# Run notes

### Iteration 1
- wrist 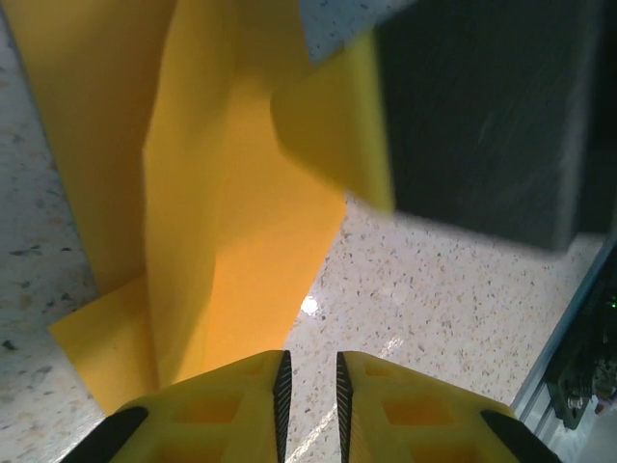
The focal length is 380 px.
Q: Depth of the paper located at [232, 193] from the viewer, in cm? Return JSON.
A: {"estimate_cm": 13.8}

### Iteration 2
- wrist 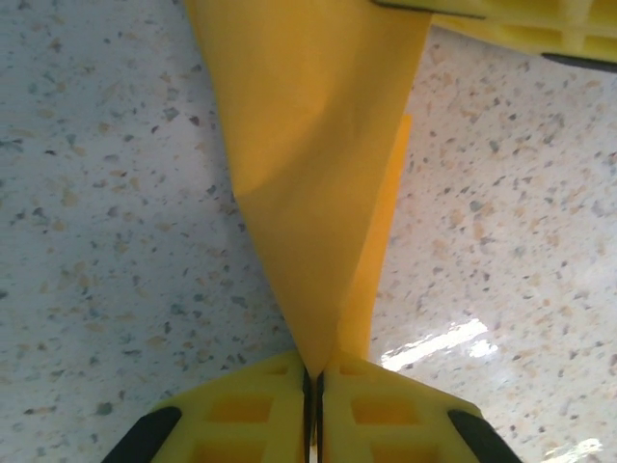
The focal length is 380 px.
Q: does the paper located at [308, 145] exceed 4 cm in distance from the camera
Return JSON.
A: {"estimate": true}
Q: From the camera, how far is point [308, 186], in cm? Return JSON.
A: {"estimate_cm": 8.4}
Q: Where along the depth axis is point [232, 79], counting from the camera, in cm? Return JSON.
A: {"estimate_cm": 8.3}

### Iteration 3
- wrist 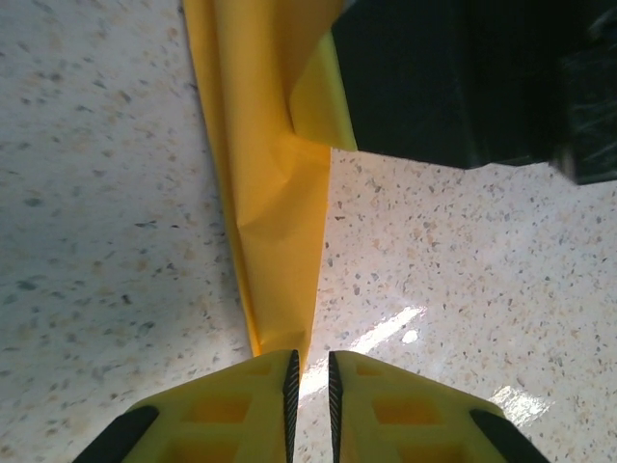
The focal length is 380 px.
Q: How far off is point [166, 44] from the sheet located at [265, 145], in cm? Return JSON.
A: {"estimate_cm": 4.9}

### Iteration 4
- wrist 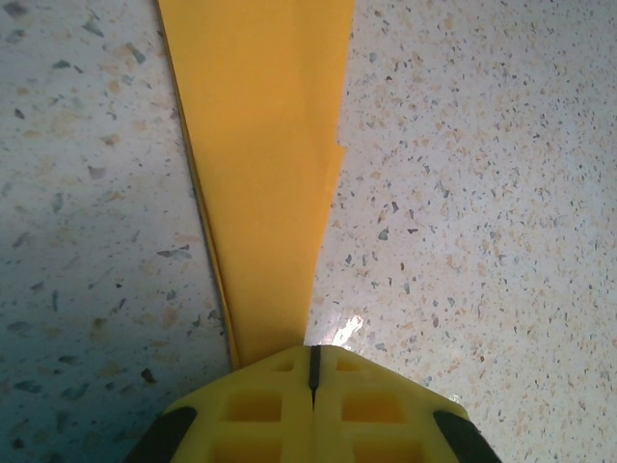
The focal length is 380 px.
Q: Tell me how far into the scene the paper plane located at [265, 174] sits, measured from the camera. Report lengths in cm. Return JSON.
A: {"estimate_cm": 9.2}
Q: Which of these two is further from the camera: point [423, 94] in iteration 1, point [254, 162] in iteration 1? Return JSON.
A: {"estimate": "point [254, 162] in iteration 1"}
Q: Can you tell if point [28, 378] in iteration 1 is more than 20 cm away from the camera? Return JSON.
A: {"estimate": false}
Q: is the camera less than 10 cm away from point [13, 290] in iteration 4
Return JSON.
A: {"estimate": true}
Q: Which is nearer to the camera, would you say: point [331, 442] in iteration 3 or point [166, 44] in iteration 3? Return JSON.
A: {"estimate": "point [166, 44] in iteration 3"}
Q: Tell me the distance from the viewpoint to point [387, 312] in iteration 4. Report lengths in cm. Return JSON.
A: {"estimate_cm": 11.1}
